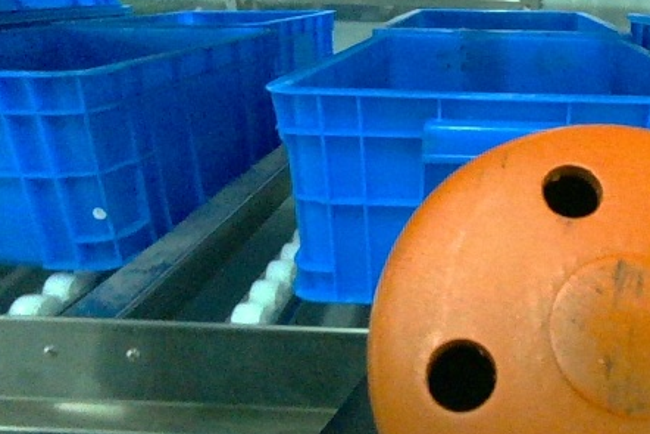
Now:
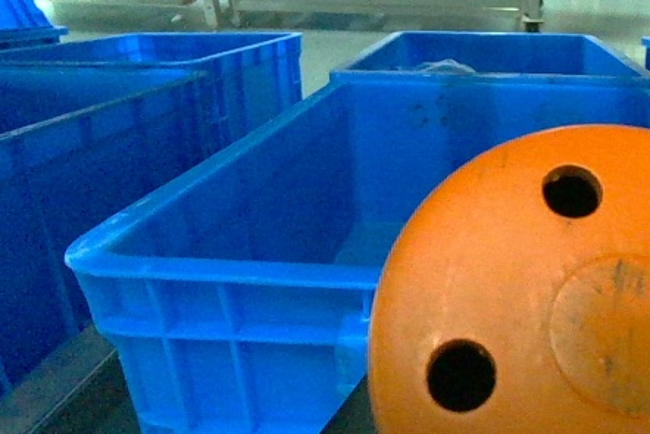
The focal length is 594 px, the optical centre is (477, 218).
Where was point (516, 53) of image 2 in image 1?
[519, 24]
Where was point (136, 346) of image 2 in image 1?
[301, 144]
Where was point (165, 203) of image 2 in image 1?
[304, 75]
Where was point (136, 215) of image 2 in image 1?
[293, 77]
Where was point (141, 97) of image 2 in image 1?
[236, 41]
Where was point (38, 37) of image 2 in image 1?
[108, 13]
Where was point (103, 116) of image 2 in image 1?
[216, 50]
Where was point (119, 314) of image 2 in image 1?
[294, 122]
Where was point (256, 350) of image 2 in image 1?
[372, 147]
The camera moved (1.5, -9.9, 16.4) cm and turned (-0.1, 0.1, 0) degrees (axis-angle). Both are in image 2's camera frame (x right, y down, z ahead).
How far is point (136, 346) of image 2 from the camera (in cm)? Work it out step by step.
Match in image 1: (301, 144)
Lens distortion: small
Without the rotation = (301, 144) rotated by (0.1, -0.1, 0) degrees = (300, 143)
Parallax in y = 143 − 346 = -203 px
Pixels from centre = 143 − 218 = -75 px
Depth = (focal length × move down − pixels from centre × move ahead) ÷ parallax = (594 × (-9.9) − (-75) × 16.4) ÷ (-203) = (-5880.6 − (-1230)) ÷ (-203) = -4650.6 ÷ (-203) = 22.9 cm
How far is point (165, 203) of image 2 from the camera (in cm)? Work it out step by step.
Match in image 1: (304, 75)
Lens distortion: small
Without the rotation = (304, 75) rotated by (0.1, -0.1, 0) degrees = (303, 74)
Parallax in x = 303 − 165 = 138 px
Pixels from centre = 303 − 477 = -174 px
Depth = (focal length × move right − pixels from centre × move ahead) ÷ parallax = (594 × 1.5 − (-174) × 16.4) ÷ 138 = (891 − (-2853.6)) ÷ 138 = 3744.6 ÷ 138 = 27.1 cm
